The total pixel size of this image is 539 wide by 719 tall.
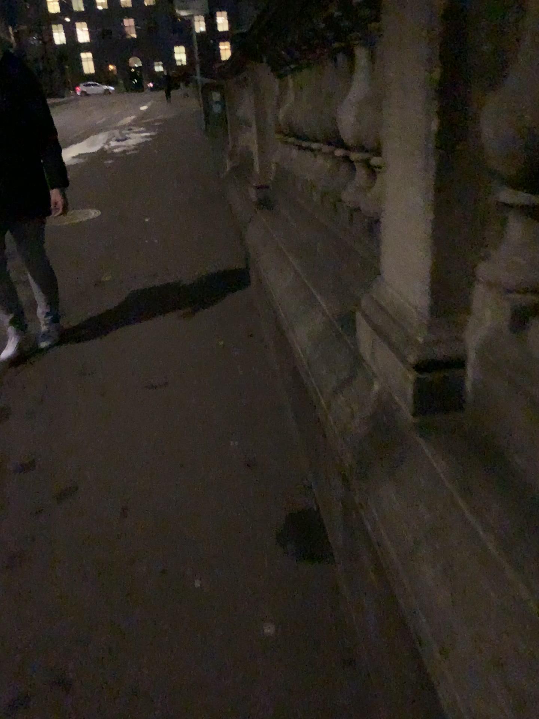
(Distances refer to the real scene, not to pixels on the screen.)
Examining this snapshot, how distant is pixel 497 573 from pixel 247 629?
0.91 metres

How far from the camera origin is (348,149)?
227 cm

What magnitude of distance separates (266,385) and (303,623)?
4.29 ft

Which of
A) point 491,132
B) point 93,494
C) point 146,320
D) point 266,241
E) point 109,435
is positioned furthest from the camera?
point 146,320

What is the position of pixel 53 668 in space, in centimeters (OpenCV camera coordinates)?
(-55, 80, 151)

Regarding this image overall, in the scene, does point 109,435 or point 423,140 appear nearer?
point 423,140

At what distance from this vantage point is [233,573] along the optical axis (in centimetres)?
175

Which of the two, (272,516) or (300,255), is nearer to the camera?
(272,516)

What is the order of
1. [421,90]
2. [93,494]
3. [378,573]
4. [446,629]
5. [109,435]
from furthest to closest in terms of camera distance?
[109,435]
[93,494]
[378,573]
[421,90]
[446,629]

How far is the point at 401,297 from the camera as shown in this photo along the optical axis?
1.27 metres

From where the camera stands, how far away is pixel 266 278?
9.15 ft

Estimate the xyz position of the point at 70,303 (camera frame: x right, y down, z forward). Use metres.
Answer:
(-1.35, -0.33, 4.07)

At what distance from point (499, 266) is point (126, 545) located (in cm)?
142

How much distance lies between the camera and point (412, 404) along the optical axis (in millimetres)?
1205

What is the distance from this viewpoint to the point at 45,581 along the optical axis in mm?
1797

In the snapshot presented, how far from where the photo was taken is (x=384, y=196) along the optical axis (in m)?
1.53

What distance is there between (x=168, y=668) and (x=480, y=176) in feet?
4.38

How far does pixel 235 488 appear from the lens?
2086mm

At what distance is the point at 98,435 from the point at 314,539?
1.11 metres

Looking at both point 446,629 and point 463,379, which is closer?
point 446,629

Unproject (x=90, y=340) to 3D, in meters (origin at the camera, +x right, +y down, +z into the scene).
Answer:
(-1.04, -0.07, 3.48)

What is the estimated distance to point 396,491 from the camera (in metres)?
1.13

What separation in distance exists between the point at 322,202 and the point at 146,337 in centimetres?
140
